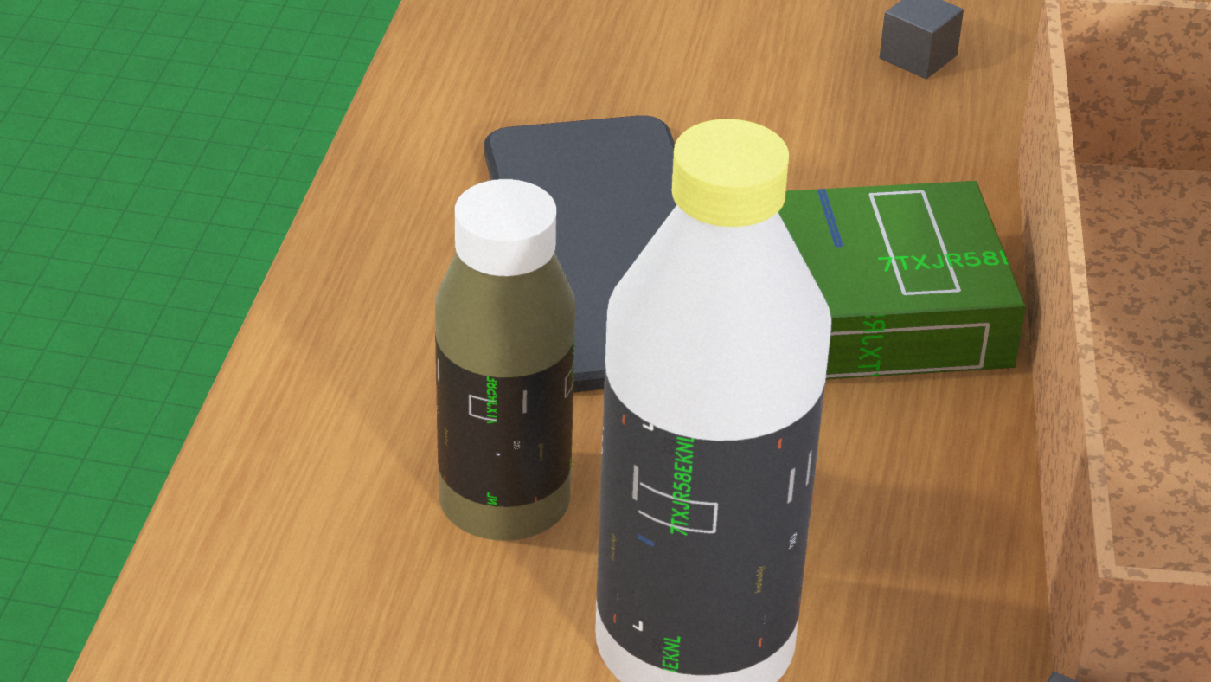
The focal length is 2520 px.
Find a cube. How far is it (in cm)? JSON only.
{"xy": [921, 35], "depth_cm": 99.9}
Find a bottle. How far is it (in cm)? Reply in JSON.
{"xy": [711, 425], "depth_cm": 67.9}
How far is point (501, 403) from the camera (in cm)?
76.6
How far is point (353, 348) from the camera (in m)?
0.87
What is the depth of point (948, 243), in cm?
88.1
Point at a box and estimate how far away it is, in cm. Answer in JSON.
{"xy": [908, 278], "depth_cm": 86.5}
